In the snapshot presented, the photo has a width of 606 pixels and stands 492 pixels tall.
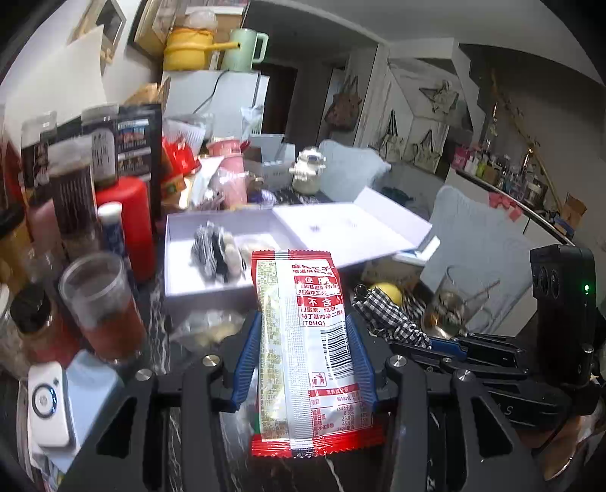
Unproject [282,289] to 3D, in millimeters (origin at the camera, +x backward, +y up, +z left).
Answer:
(-136, -20, 11)

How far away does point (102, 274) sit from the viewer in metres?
0.183

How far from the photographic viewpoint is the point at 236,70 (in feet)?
2.577

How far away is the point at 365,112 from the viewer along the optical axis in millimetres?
1781

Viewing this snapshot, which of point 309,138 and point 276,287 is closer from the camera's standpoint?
point 276,287

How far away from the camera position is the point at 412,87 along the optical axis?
1.731 metres

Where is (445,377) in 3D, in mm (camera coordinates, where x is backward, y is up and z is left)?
(-68, -47, -56)

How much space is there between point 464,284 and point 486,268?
35.8cm

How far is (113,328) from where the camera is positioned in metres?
0.168

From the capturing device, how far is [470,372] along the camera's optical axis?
62 millimetres

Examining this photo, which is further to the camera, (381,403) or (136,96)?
(136,96)

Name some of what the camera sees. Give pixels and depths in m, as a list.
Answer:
- open pale lilac cardboard box (204, 291): 0.258 m

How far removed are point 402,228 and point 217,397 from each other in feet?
1.598

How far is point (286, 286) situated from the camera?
0.139 metres

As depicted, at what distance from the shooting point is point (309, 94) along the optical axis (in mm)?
2991

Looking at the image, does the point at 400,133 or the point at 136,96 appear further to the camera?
the point at 400,133

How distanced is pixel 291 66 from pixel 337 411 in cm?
432.6

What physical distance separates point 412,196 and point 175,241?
7.660 ft
